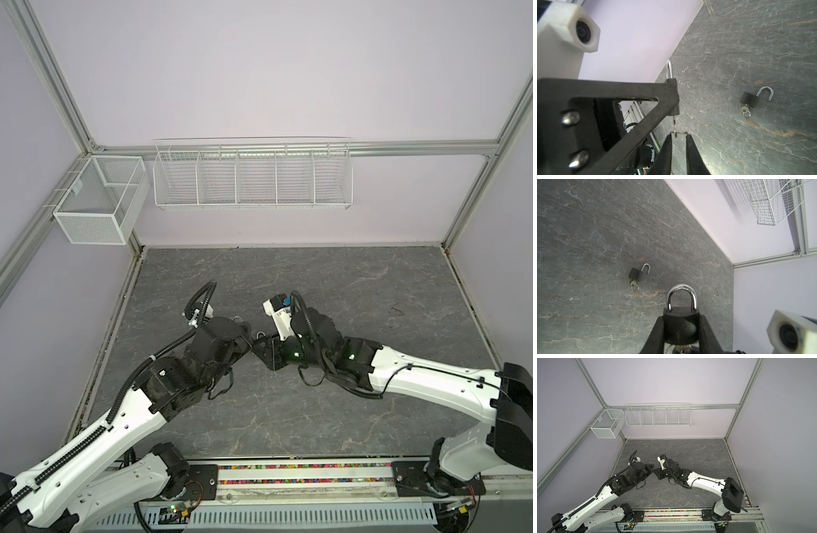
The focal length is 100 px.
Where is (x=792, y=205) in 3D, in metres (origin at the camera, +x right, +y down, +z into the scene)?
(0.483, -0.240, 0.412)

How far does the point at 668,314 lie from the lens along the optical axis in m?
0.090

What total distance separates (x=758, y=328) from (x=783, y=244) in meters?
0.491

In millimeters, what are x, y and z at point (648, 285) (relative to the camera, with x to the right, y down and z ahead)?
(-90, 56, 326)

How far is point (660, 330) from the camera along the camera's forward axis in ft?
0.249

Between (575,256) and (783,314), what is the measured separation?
35.9 cm

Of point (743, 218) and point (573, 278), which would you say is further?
point (743, 218)

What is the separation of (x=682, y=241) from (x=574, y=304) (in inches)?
15.32

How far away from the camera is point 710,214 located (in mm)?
566

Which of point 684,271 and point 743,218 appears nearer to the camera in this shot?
point 684,271

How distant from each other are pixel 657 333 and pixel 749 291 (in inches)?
32.37

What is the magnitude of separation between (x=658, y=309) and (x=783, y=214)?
0.684 metres

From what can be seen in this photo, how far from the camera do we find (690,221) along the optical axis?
1.744ft

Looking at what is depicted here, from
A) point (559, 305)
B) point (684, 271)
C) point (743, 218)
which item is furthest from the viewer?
point (743, 218)

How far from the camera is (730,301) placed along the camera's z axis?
0.692 metres

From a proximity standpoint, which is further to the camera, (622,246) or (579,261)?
(622,246)

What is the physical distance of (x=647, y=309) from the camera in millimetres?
313

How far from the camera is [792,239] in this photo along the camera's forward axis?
56.3 cm

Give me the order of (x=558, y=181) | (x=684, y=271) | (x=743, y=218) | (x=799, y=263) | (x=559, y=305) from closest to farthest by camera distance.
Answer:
(x=559, y=305) < (x=558, y=181) < (x=684, y=271) < (x=743, y=218) < (x=799, y=263)

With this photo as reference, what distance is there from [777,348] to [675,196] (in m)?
0.561

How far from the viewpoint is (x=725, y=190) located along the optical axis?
460mm

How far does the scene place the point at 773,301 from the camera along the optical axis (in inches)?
23.69

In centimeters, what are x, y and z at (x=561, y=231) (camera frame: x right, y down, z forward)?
(-24.3, -6.8, 22.1)
